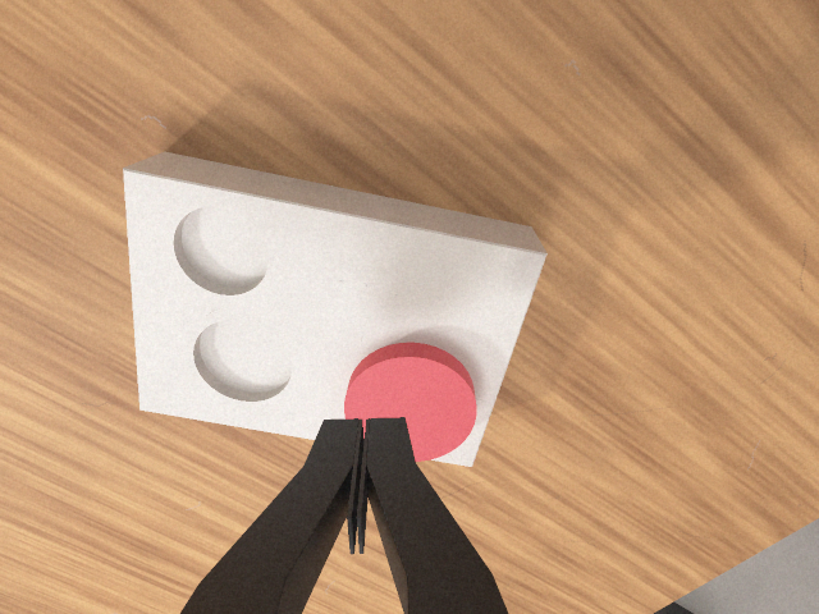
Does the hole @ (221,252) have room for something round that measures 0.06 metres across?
No.
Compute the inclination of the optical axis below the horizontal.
62°.
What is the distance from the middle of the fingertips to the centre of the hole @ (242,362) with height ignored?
0.04 metres.
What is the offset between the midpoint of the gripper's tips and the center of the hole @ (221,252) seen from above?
0.06 metres.
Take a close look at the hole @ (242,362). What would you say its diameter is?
0.03 metres.
